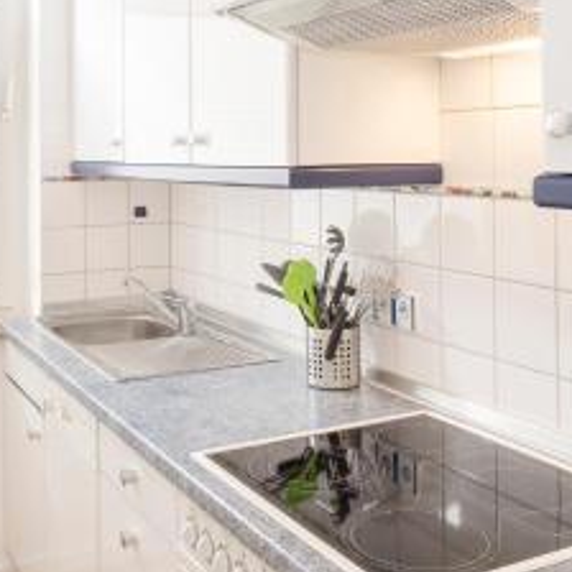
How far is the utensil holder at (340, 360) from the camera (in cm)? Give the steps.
Endpoints: (328, 328), (328, 390)
Actual size ≈ 13.9 cm
Size in pixels = 390 − 328 = 62 px
Focal length ≈ 860 px
Depth = focal length × actual size / size in pixels = 860 × 13.9 / 62 = 192.8 cm
